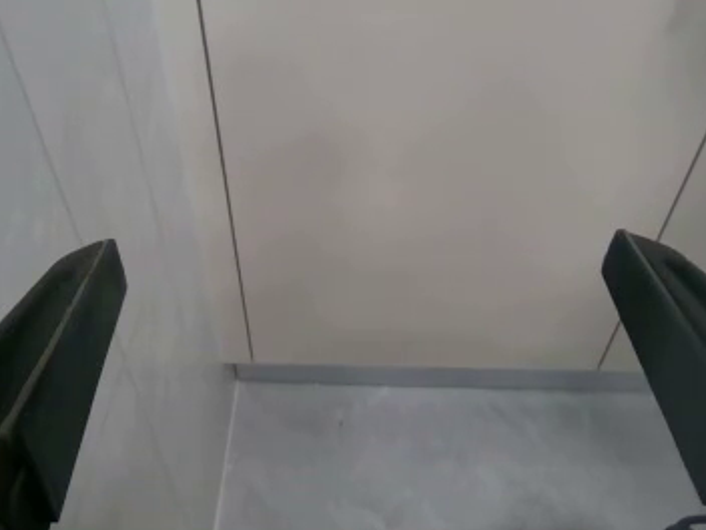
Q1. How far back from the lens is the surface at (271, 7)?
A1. 18 inches.

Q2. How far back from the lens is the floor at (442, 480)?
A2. 29 inches.

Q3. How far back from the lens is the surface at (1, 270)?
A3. 11 inches.

